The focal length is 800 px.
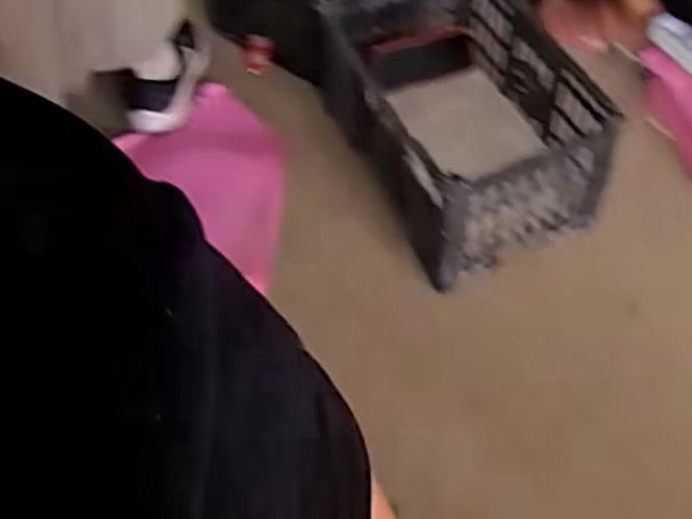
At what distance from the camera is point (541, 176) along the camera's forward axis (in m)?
0.937

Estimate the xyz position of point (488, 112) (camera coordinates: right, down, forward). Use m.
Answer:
(0.215, -0.221, 1.162)

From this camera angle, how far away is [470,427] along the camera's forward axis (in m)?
0.939

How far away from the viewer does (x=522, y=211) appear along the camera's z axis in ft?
3.338

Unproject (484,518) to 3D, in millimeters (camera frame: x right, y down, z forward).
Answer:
(155, 278, 891)

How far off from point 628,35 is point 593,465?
72.2cm

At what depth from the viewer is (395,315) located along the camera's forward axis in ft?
3.392

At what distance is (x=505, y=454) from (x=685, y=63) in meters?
0.642

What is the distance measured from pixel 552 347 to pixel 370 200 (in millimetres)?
321

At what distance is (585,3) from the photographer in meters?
1.287

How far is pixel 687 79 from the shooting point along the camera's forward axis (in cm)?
111.6

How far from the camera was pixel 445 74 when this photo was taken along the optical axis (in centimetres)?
121.8

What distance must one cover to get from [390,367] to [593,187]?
1.124 ft

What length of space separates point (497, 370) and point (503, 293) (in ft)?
0.371

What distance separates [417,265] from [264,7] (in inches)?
24.22

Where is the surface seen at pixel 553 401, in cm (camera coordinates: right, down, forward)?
(24.7, 16.5, 93.3)

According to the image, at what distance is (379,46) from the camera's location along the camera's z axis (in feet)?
3.835

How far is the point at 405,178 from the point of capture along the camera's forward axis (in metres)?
1.048
